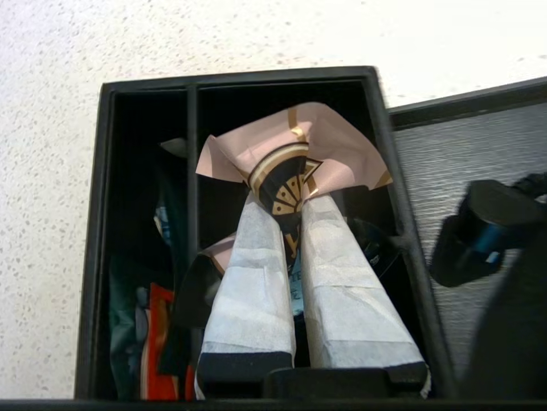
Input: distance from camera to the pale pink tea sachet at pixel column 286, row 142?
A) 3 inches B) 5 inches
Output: B)
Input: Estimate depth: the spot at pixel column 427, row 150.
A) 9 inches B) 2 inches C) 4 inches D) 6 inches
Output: A)
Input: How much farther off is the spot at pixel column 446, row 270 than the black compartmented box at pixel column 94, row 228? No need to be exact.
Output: 3 inches
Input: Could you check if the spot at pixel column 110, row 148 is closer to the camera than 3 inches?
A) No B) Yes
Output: A)
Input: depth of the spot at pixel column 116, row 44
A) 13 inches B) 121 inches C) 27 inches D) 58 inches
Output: A)
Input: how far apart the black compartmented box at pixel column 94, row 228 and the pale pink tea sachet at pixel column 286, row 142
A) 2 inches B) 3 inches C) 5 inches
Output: B)
